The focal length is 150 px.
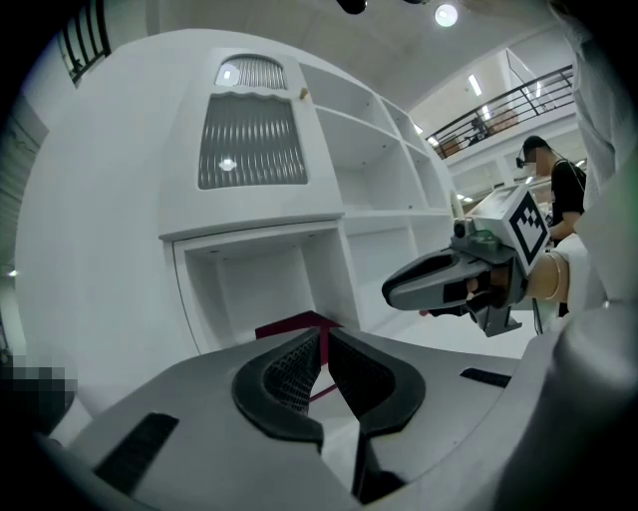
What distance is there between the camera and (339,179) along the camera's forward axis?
0.61 m

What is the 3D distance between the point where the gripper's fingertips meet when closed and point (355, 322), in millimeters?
211

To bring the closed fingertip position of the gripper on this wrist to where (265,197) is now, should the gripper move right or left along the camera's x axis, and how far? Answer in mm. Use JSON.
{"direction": "left", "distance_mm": 92}

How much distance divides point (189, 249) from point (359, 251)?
0.56 m

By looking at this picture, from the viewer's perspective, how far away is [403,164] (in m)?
0.49

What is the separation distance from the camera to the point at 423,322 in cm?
63.8

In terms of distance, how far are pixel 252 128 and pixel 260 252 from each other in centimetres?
27.4

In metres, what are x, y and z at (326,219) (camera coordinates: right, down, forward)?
(0.008, -0.065, 0.268)

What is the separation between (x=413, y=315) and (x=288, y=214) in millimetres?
862

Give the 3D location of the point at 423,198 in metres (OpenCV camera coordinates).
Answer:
(0.370, -0.208, 0.475)

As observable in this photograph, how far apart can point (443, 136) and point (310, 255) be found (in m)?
4.71

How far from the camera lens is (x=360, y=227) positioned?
0.45 metres

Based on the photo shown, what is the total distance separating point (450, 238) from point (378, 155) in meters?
0.54

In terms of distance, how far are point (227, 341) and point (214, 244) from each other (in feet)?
0.76

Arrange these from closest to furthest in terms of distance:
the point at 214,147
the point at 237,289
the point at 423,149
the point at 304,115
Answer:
the point at 214,147 < the point at 304,115 < the point at 237,289 < the point at 423,149

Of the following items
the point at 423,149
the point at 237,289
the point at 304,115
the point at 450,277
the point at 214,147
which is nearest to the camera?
the point at 450,277

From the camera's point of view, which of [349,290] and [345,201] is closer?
[349,290]

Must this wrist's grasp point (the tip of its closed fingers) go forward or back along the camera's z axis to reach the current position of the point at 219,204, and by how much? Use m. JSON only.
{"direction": "forward", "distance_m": 0.069}

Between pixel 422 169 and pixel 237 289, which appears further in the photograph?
pixel 422 169

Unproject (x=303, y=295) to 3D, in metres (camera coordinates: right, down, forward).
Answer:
(-0.059, 0.131, 0.468)

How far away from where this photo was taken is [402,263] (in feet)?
2.43

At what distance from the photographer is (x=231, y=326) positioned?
358mm

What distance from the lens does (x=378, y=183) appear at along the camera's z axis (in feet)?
2.02

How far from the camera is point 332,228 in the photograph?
27.8 centimetres

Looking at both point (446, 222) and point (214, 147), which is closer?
point (214, 147)

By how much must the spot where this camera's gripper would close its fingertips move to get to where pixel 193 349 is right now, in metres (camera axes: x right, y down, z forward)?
(-0.185, 0.078, 0.040)

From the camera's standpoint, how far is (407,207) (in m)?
0.53
